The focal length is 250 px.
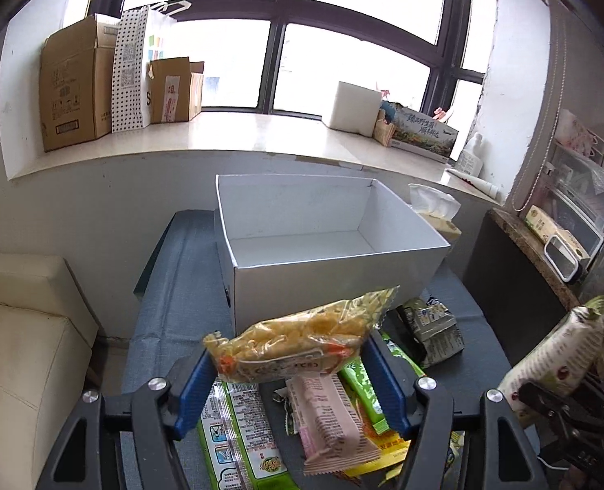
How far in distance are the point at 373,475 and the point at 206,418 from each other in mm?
177

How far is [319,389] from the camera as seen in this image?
18.7 centimetres

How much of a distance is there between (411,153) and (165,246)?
2.611 ft

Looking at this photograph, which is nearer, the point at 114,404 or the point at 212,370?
the point at 114,404

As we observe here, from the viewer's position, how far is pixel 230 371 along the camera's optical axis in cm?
9.2

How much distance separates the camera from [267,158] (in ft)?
1.47

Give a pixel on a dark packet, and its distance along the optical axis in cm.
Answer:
(432, 324), 29.1 cm

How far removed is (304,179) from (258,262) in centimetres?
15.3

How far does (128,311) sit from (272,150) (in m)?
0.64

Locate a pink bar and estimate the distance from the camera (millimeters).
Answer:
(330,422), 152 millimeters

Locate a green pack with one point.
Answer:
(241, 438)

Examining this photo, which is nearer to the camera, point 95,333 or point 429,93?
point 95,333

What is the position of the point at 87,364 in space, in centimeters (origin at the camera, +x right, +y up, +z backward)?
(-68.7, -36.4, -50.6)

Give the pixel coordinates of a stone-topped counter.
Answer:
(530,247)

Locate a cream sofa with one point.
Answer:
[16,332]

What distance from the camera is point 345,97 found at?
2.350 ft

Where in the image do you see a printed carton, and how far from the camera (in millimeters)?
[424, 133], 751 millimeters

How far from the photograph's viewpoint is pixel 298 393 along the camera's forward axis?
191 mm

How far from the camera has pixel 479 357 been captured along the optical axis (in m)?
0.30

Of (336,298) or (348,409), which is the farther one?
(336,298)

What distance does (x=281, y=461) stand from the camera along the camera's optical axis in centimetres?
16.0

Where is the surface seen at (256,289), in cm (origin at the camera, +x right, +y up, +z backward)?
(-4.1, -3.9, -22.0)

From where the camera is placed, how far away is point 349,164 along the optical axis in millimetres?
484
